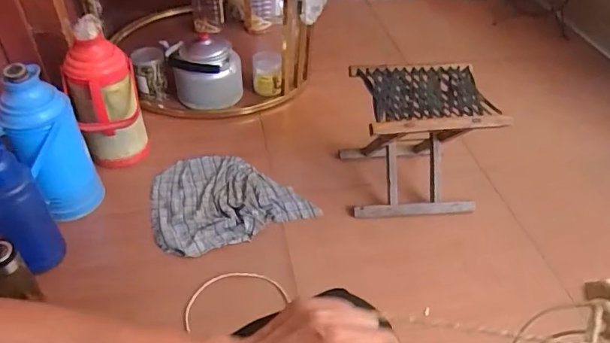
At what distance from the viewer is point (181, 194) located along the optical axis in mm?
1190

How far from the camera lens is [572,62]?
180.3 cm

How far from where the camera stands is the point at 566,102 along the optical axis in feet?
5.442

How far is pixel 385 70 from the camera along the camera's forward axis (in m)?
1.160

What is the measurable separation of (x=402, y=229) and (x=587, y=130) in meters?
0.820

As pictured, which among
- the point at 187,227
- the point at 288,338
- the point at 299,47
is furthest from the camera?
the point at 299,47

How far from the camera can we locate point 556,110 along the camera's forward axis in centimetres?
163.2

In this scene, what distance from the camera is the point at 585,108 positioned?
161.9 cm

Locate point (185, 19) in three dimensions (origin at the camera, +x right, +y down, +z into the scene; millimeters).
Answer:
(-444, -564, 1753)

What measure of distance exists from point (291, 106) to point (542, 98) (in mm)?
918

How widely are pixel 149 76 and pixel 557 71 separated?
4.843 feet

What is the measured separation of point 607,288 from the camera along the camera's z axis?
336 millimetres

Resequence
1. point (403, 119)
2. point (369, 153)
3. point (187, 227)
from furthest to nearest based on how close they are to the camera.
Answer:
1. point (369, 153)
2. point (187, 227)
3. point (403, 119)

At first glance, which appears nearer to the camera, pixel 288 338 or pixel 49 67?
pixel 288 338

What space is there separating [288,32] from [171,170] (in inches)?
24.13

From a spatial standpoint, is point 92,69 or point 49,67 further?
point 49,67

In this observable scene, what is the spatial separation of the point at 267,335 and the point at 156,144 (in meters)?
1.113

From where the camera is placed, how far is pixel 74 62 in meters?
1.082

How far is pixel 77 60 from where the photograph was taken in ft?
3.540

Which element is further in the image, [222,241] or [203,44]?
[203,44]

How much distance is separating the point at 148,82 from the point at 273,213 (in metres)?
0.602

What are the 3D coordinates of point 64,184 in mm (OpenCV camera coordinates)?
(-545, 30, 1068)

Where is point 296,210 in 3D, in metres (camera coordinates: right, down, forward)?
(-0.022, 0.098, 1.188)
